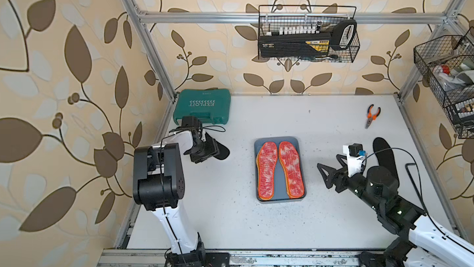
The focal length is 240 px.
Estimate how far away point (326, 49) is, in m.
0.860
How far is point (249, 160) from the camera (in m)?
0.996
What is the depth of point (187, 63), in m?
1.121
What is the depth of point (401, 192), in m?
0.612
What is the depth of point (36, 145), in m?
0.567
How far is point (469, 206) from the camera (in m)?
0.839
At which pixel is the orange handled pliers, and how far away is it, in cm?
(370, 116), 113.1 cm
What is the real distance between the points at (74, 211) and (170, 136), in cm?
33.7
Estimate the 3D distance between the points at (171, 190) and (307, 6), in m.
0.786
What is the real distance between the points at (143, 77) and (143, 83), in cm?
2.2
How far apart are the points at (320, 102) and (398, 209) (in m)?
0.698
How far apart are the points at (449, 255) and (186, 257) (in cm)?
61.9
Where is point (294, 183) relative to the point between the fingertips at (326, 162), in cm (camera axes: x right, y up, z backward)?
-9.4, -10.3, -12.4
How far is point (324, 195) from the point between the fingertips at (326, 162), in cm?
18.8
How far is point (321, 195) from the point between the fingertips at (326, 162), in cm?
19.2
